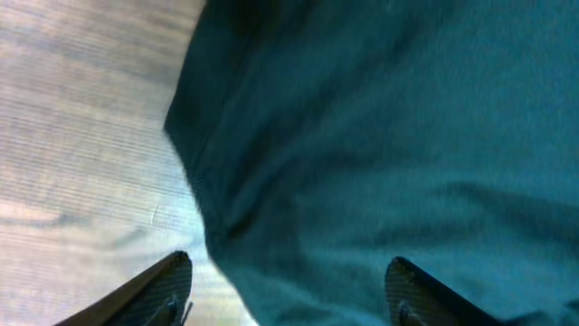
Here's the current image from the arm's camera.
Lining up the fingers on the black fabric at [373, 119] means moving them 0.036 meters to the right and 0.034 meters up.
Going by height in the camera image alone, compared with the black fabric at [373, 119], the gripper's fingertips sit lower.
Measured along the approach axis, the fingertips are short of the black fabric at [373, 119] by 0.050 meters.
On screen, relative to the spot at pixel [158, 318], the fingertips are higher.
